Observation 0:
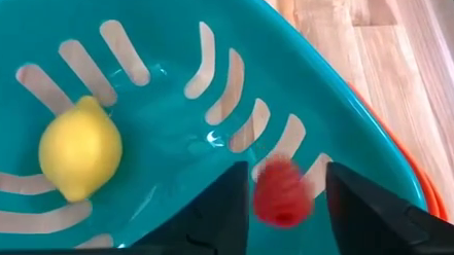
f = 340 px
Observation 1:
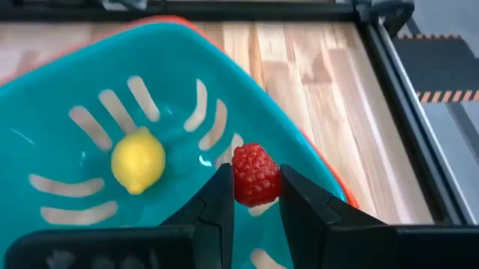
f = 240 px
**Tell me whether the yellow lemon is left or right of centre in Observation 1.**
left

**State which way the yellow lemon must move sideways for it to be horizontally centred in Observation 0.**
right

